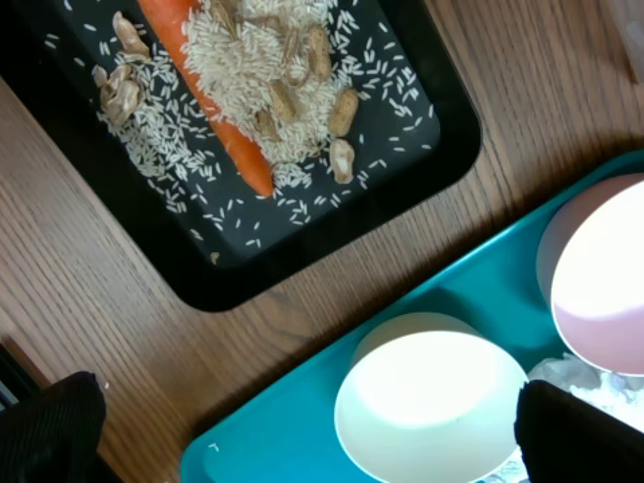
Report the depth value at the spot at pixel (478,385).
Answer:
About 29.9 cm from the camera.
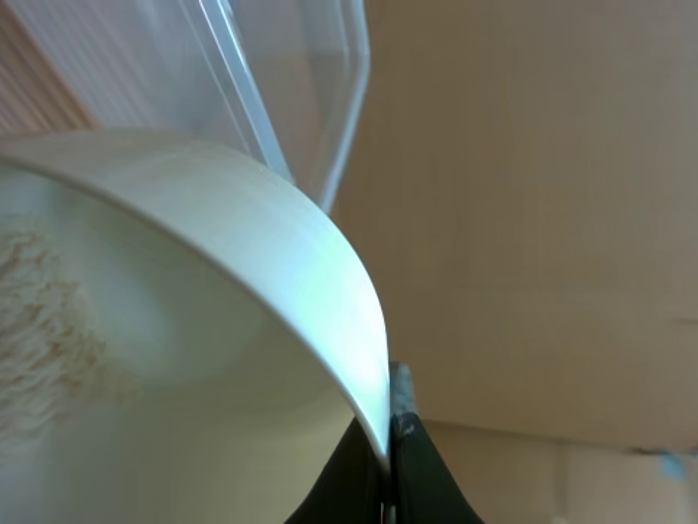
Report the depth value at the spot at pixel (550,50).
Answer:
About 43.5 cm from the camera.
